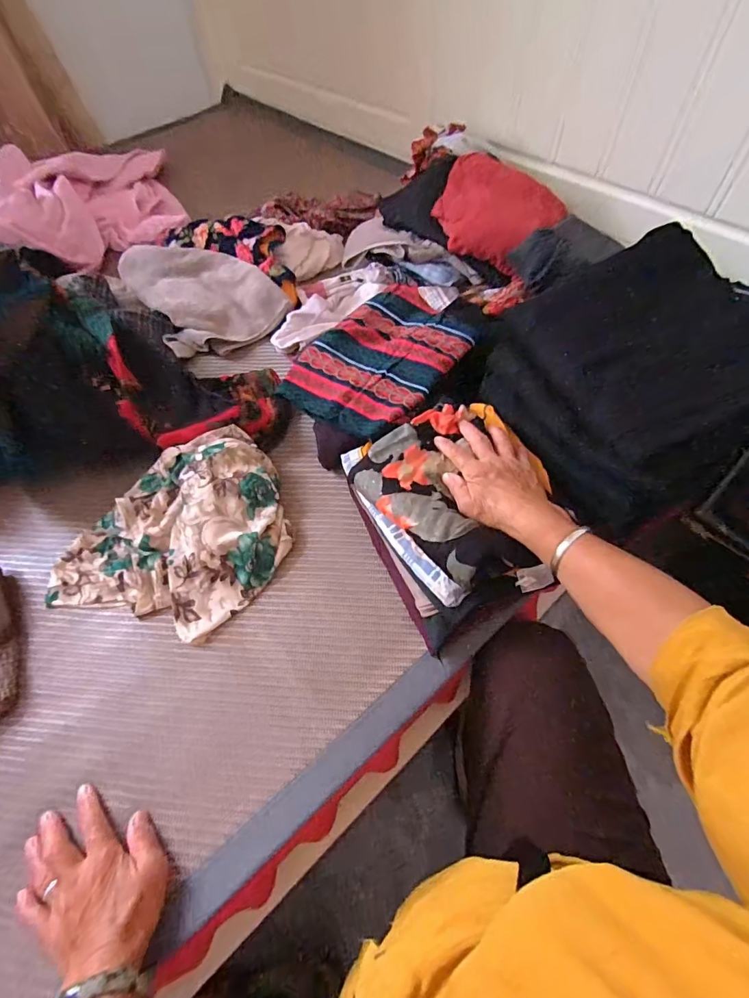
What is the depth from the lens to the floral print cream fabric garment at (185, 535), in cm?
59.0
